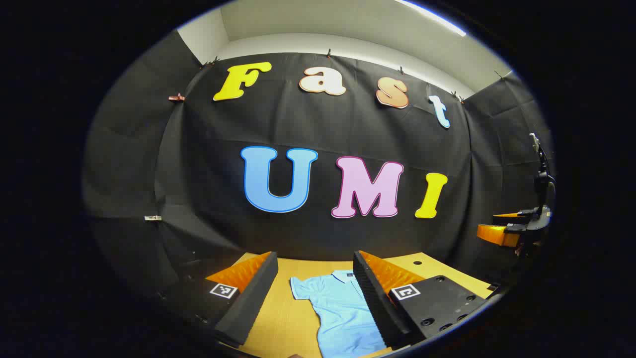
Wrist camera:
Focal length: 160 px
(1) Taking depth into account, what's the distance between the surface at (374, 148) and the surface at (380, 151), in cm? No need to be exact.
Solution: 4 cm
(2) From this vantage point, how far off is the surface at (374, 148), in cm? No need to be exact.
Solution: 70 cm
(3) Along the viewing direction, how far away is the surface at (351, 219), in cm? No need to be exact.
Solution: 73 cm
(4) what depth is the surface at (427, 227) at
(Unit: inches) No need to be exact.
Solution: 30 in
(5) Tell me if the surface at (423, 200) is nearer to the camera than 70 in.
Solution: yes
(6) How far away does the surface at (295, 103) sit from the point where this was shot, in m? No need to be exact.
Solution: 0.67 m
